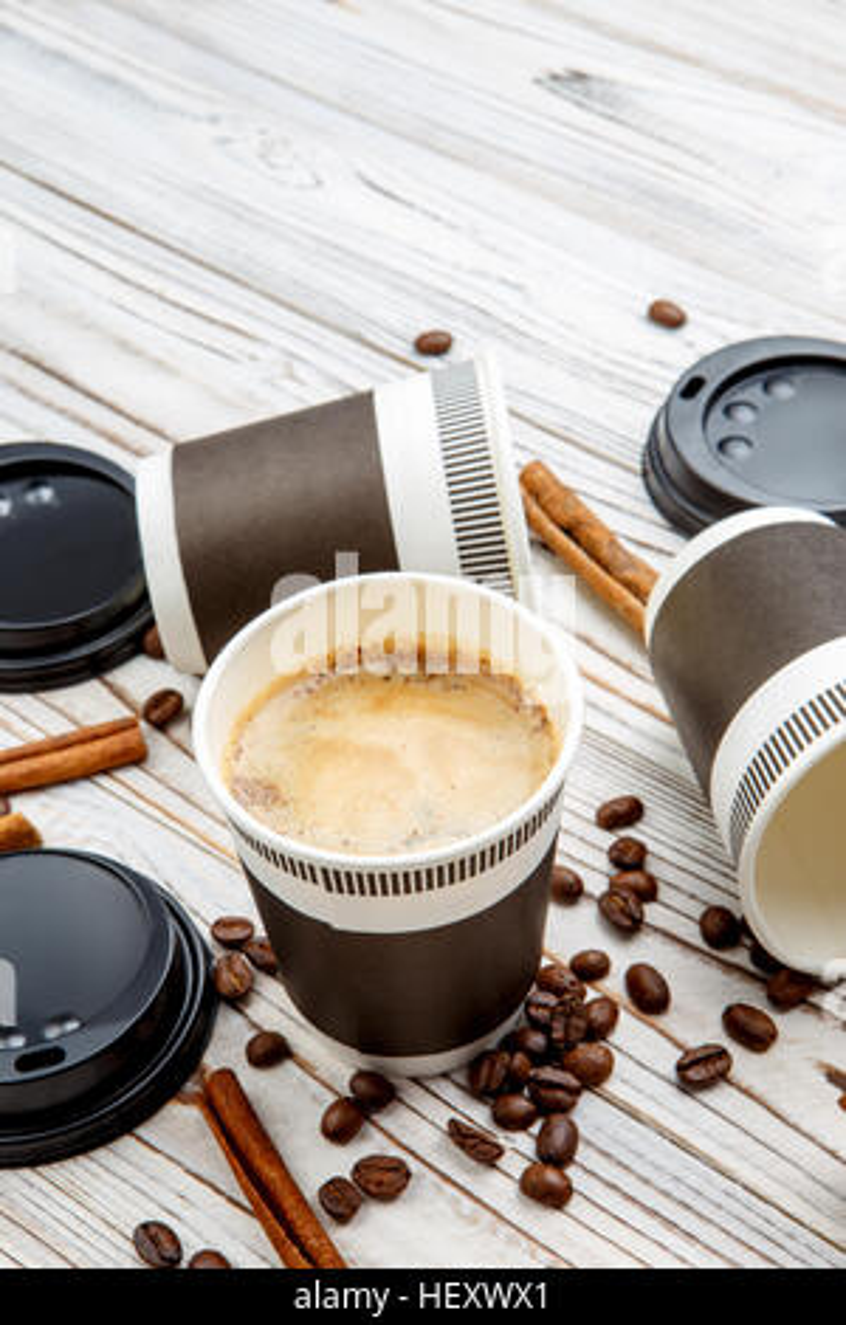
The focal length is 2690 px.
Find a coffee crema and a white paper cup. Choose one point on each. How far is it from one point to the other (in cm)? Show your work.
Coffee crema: pixel (387, 756), depth ≈ 57.4 cm
White paper cup: pixel (399, 909), depth ≈ 54.3 cm
Gap in the image plane ≈ 3.0 cm
Depth gap = 57.4 − 54.3 = 3.1 cm
Distance = √(gap in the image plane² + depth gap²) = √(3.0² + 3.1²) = 4.3 cm
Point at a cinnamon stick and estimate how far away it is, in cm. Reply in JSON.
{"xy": [269, 1171], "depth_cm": 58.5}
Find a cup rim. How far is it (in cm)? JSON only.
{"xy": [407, 855], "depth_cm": 53.0}
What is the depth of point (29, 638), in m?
0.690
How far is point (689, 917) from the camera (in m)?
0.637
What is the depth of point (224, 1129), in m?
0.598
